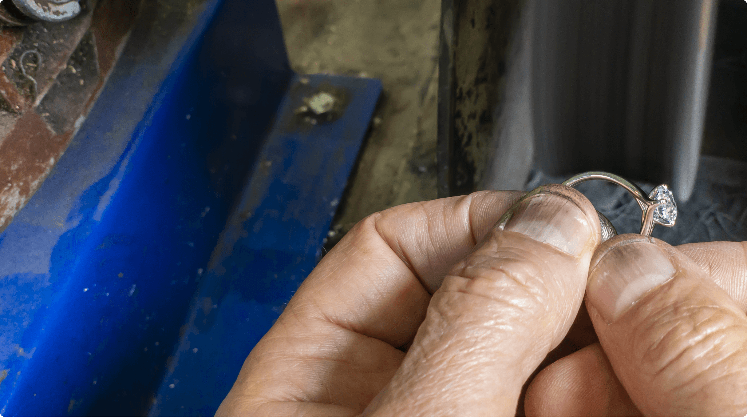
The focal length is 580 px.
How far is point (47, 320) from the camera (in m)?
0.106
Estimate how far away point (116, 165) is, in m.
0.121
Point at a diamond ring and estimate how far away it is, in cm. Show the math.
Location: (649, 204)
Endpoints: (565, 180), (676, 217)
Apparent span = sqrt((676 - 565)^2 + (217 - 180)^2) = 117 px
Actual span: about 2.2 cm
Depth = focal length * actual span / apparent span = 580 * 2.2 / 117 = 10.9 cm
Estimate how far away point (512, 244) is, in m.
0.081
